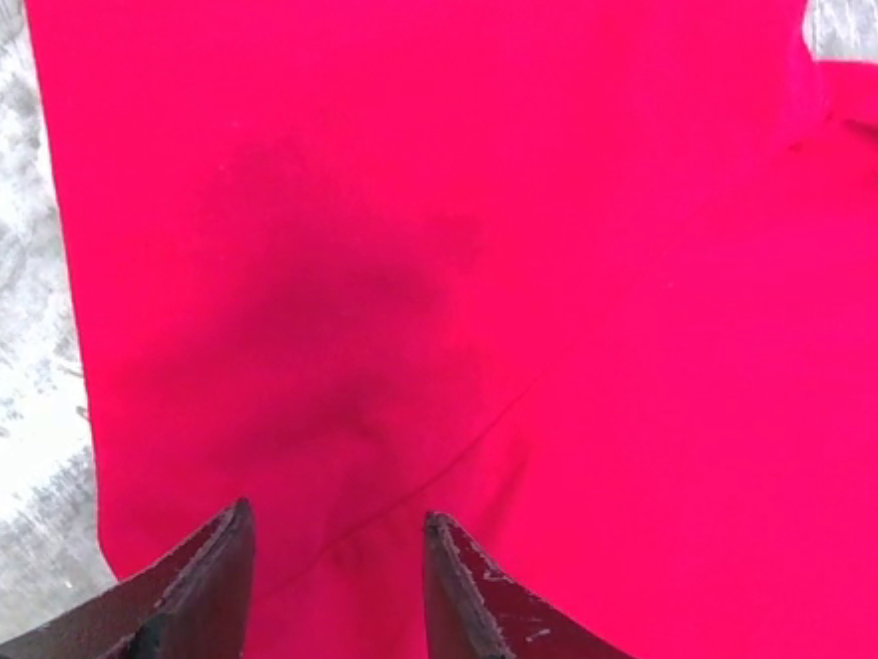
1. Hey, is the red cloth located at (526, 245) within 5.3 cm of your fingertips right now?
Options: No | Yes
No
